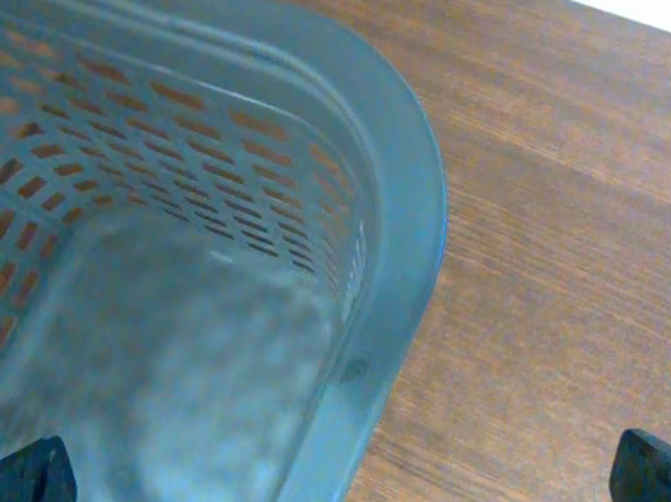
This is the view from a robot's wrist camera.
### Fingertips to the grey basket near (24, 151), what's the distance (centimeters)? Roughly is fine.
34

